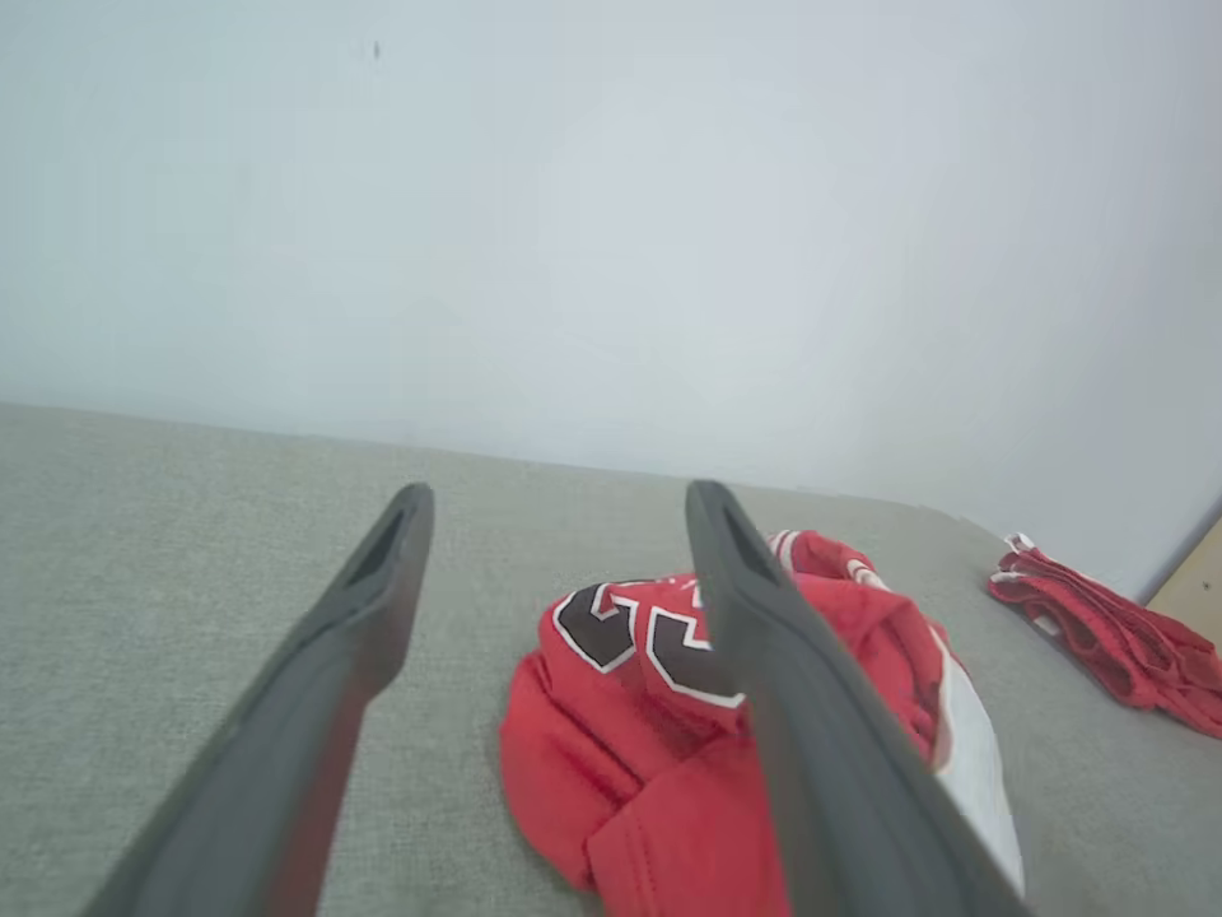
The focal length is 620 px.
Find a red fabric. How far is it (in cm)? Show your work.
Pixel: (1148, 657)
Opposite edges: (1116, 696), (1160, 614)
Span in the image = √((1160 - 1116)² + (696 - 614)²) = 93 px
True span ≈ 6.3 cm
Distance = focal length · true span / span in the image = 620 · 6.3 / 93 = 42.0 cm
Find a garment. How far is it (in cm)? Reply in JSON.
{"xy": [634, 787], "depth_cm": 21.7}
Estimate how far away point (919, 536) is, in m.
0.55
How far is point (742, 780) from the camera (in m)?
0.21
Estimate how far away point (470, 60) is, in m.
0.47
